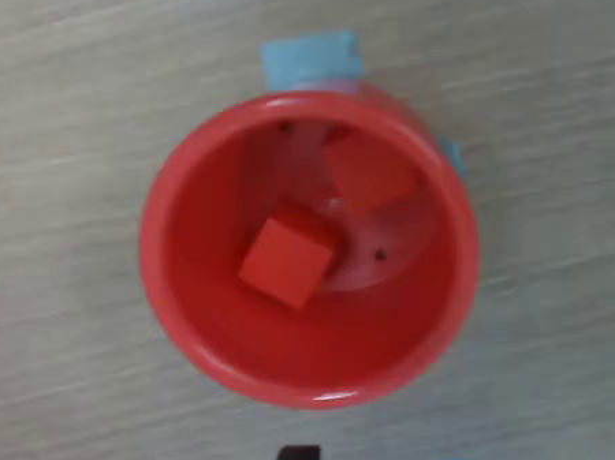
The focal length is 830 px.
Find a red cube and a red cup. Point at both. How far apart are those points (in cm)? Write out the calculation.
Red cube: at (294, 251), depth ≈ 27.7 cm
Red cup: at (394, 303), depth ≈ 28.5 cm
Gap in the image plane ≈ 3.8 cm
Depth gap = 28.5 - 27.7 = 0.8 cm
Straight-line distance = √(gap in the image plane² + depth gap²) = √(3.8² + 0.8²) = 3.9 cm
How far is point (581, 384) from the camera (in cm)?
32.4
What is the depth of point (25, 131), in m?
0.30
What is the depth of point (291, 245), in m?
0.28
